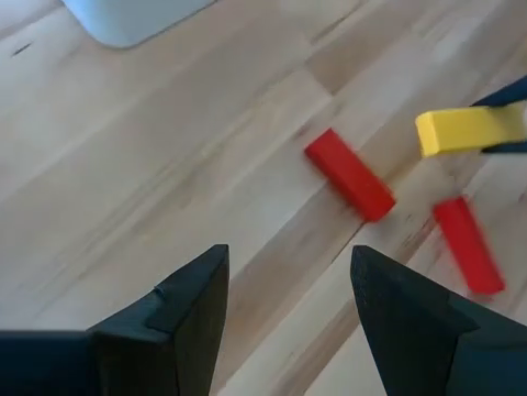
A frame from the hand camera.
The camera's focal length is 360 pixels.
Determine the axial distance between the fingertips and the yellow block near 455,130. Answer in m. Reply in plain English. For the fingertips to be even with the yellow block near 455,130, the arm must advance 0.150 m.
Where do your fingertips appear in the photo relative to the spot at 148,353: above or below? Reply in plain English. The fingertips appear above the spot at 148,353 in the photo.
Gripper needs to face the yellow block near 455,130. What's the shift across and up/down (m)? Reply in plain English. To line the gripper up with the yellow block near 455,130, it should move 0.121 m right and 0.018 m up.
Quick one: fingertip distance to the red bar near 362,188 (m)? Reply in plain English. Measured at the fingertips, my distance to the red bar near 362,188 is 0.168 m.
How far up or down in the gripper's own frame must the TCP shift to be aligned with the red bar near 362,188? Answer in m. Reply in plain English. The up/down offset of the red bar near 362,188 from the tool axis, in the end effector's frame, is 0.025 m down.
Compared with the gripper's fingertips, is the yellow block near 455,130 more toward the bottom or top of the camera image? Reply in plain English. The yellow block near 455,130 is closer to the top edge than the gripper's fingertips.
